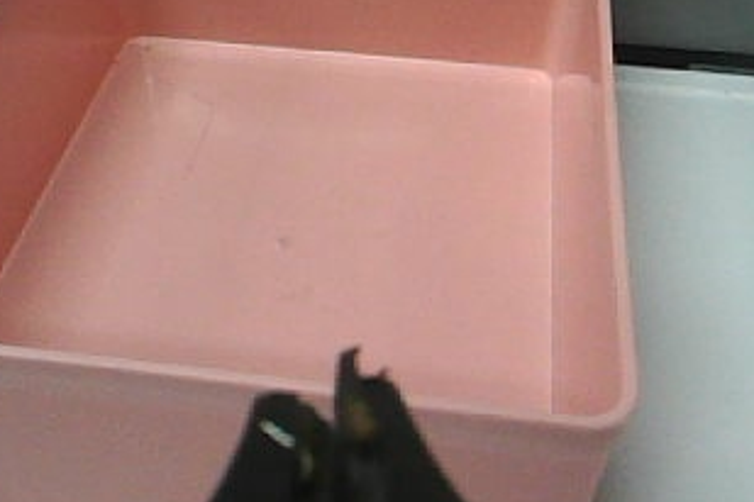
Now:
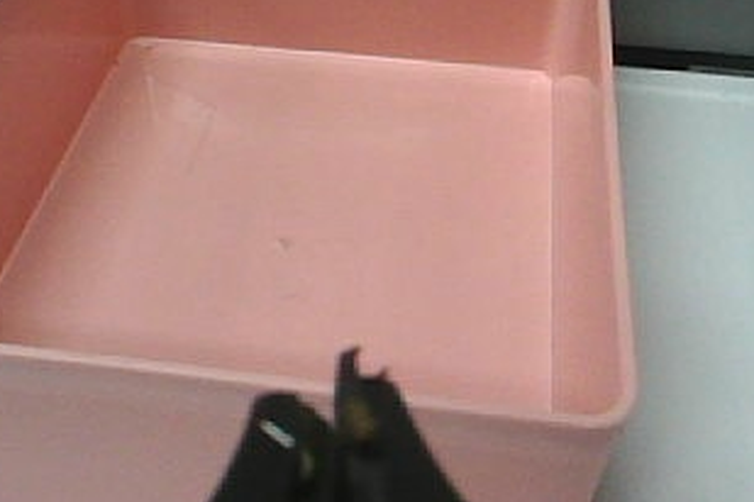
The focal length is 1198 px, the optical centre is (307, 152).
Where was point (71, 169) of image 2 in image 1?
[71, 169]
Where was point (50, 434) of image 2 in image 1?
[48, 436]
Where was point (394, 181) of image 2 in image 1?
[394, 181]
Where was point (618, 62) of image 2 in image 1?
[619, 60]
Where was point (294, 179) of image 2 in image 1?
[293, 178]
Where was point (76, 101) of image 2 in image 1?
[75, 100]
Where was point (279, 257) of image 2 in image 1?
[279, 257]
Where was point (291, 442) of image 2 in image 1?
on the gripper
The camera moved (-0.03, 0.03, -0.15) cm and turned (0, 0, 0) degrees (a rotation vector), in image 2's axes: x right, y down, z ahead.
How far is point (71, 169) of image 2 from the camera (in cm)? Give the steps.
Match in image 1: (71, 169)
Lens distortion: small
Corrected for the turn = (71, 169) rotated by (0, 0, 0) degrees = (71, 169)
Disparity in x = 71 - 71 = 0 px, too small to triangulate
Estimated depth ≈ 53.3 cm
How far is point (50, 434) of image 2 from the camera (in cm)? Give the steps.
Match in image 1: (48, 436)
Lens distortion: small
Corrected for the turn = (48, 436) rotated by (0, 0, 0) degrees = (48, 436)
Disparity in x = 48 - 50 = -2 px, too small to triangulate
Estimated depth ≈ 33.9 cm
